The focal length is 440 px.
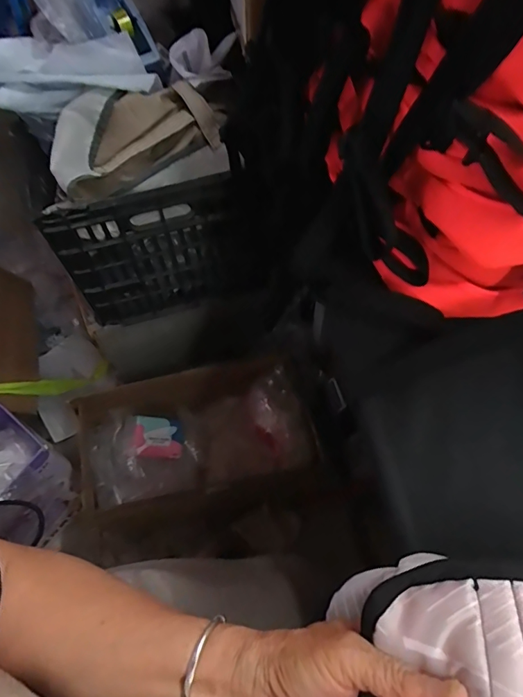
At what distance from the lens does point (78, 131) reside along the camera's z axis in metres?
0.598

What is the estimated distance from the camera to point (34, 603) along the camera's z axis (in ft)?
0.950

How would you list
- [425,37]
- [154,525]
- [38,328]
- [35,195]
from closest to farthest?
[425,37] < [35,195] < [154,525] < [38,328]

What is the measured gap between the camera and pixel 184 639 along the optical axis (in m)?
0.283

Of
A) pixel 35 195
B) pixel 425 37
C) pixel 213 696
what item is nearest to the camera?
pixel 213 696

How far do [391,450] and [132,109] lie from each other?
0.566 meters

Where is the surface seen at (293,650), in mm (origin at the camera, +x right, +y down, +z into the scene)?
(18, 171, 251)

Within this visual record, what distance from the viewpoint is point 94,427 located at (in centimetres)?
94.8

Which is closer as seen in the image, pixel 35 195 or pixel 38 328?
pixel 35 195

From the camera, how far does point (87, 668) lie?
27.7cm

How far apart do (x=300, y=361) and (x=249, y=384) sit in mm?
116

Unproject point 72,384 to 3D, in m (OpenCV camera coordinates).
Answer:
(-0.457, 0.088, 1.074)

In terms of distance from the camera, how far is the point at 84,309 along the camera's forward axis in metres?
0.814

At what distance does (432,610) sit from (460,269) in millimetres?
291

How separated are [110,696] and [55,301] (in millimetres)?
1156

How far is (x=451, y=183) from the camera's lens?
0.336 meters

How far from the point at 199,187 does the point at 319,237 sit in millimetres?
271

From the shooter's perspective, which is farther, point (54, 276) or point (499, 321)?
point (54, 276)

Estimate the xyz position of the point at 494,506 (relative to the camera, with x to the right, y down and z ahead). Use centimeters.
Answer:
(19.6, 13.3, 37.4)

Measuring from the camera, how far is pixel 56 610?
28.8cm

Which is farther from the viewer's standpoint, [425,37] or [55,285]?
[55,285]

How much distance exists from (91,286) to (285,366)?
404 mm

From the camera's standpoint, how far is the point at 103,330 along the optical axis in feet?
2.682
